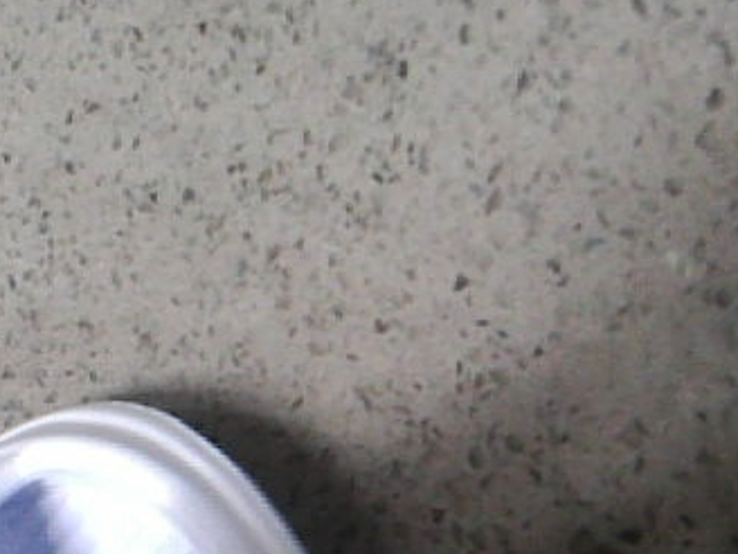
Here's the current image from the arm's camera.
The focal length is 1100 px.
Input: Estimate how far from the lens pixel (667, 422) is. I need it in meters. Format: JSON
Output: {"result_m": 0.137}
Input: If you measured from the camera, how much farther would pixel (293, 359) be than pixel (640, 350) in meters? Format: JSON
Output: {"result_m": 0.029}
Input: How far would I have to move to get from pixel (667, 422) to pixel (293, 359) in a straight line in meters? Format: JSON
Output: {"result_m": 0.058}
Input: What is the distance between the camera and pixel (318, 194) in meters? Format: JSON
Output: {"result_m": 0.171}
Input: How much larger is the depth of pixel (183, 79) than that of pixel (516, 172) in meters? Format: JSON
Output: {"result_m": 0.038}
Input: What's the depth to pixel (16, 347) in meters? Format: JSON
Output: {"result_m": 0.204}
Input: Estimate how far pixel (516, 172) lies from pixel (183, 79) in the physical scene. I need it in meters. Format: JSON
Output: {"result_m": 0.067}
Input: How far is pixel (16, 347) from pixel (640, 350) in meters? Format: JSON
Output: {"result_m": 0.119}
